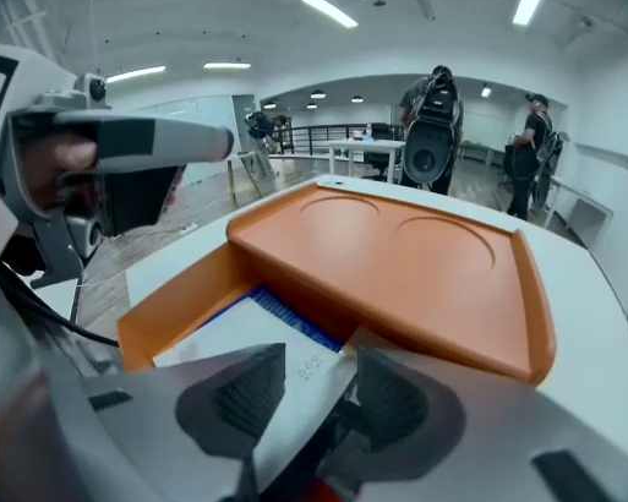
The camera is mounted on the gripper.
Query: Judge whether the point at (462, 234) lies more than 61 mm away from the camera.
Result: yes
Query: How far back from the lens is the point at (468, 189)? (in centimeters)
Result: About 267.0 cm.
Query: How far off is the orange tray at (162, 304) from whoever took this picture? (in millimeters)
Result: Estimated at 127 mm.
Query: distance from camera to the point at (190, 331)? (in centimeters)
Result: Looks like 14.9 cm.
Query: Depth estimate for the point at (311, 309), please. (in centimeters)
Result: Its depth is about 13.3 cm.
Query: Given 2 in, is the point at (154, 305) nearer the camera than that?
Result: no
